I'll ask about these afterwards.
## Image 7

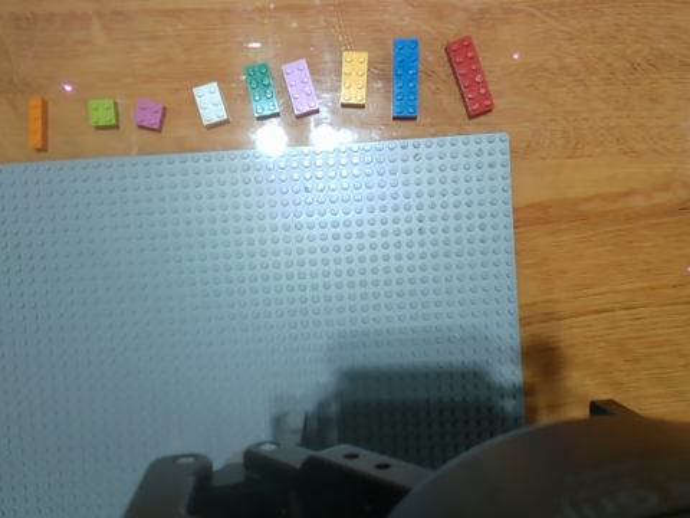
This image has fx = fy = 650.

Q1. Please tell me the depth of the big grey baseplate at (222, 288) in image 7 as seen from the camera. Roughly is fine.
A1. 42cm

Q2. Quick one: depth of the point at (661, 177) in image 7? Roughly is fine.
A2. 43cm

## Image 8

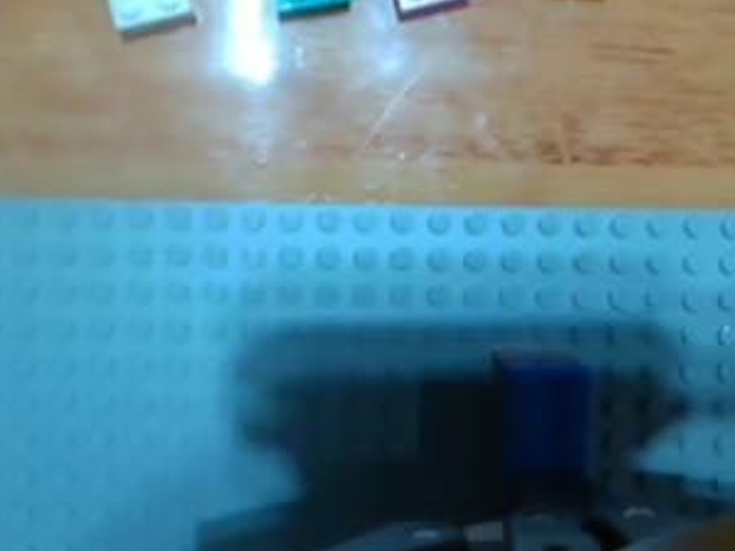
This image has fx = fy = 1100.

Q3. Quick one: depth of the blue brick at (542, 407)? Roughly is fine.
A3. 23cm

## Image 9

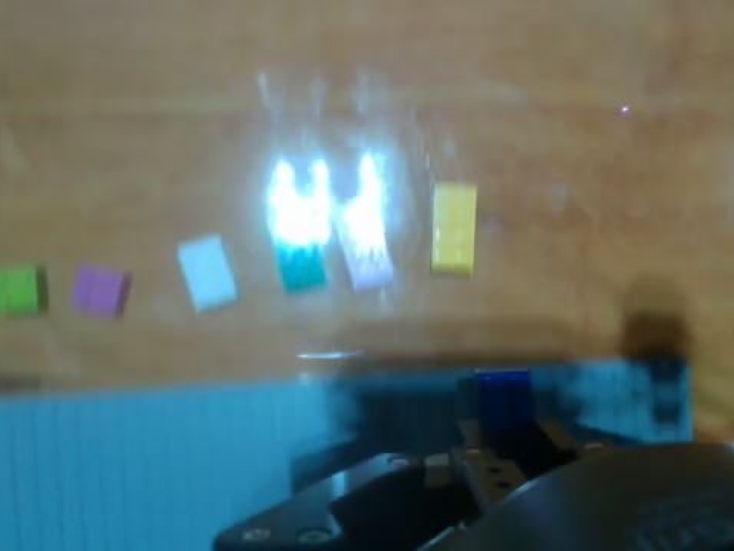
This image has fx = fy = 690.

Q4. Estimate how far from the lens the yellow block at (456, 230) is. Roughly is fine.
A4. 26cm

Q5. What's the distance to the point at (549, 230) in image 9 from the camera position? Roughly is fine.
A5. 27cm

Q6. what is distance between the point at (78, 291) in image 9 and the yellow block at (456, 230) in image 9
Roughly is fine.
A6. 14cm

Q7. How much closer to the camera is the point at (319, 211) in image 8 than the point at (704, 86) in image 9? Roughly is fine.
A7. 4cm

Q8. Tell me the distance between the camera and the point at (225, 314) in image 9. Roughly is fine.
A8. 27cm

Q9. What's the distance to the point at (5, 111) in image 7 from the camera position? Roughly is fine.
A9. 42cm

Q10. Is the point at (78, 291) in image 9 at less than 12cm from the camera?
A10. No

